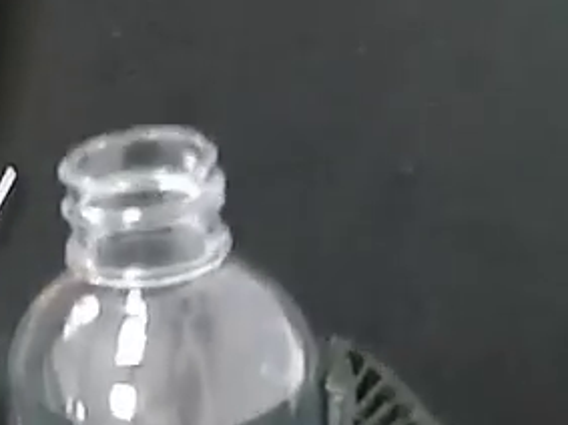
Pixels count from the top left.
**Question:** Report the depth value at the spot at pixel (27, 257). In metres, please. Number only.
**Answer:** 0.251

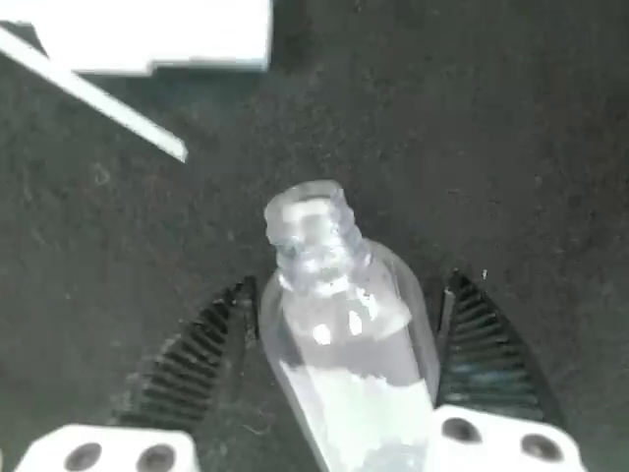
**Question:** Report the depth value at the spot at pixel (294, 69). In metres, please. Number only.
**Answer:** 0.102

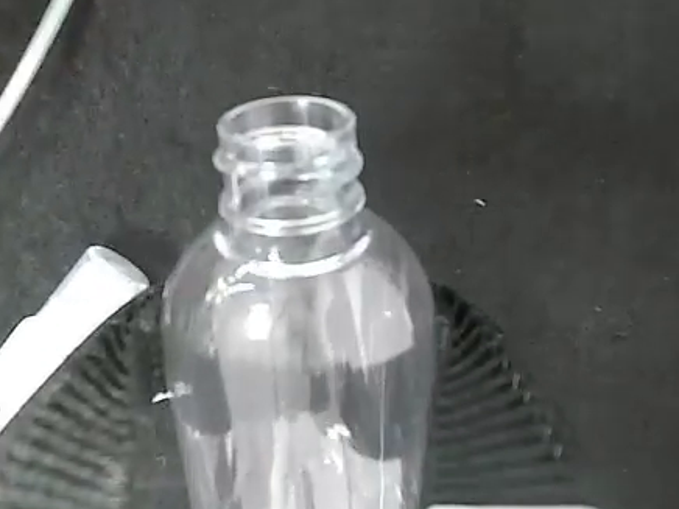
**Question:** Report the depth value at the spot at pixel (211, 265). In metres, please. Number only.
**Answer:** 0.116

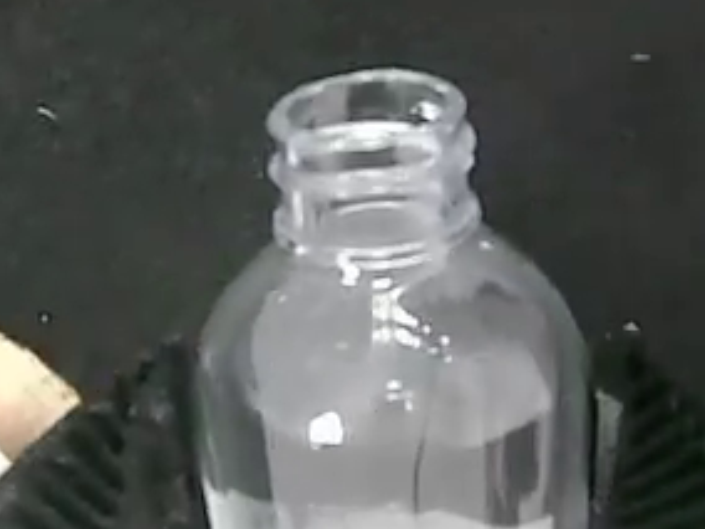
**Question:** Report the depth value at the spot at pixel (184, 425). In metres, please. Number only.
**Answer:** 0.123

